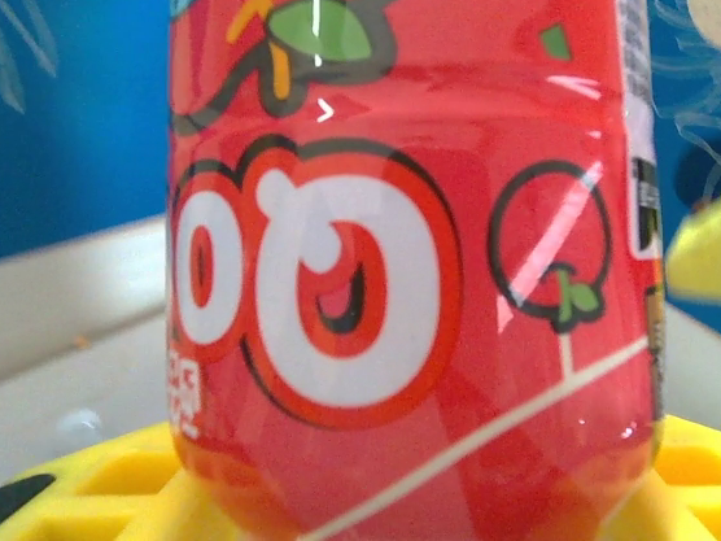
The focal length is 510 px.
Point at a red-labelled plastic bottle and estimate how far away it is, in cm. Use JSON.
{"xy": [415, 291], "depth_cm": 5.9}
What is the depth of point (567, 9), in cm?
6.5
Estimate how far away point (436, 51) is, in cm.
6.2
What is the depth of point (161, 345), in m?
0.59
